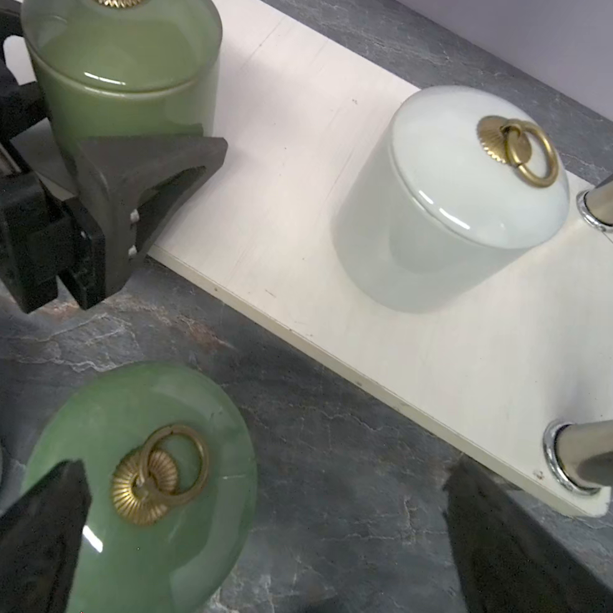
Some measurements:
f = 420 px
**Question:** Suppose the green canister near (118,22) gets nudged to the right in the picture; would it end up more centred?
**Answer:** yes

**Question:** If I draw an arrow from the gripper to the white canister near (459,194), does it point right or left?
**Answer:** right

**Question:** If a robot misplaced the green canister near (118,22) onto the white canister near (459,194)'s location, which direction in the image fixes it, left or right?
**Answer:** left

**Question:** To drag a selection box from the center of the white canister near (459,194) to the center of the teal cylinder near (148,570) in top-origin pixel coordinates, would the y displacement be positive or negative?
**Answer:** positive

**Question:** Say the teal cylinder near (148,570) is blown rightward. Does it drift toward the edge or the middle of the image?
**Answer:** the middle

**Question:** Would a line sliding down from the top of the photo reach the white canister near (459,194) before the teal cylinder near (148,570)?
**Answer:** yes

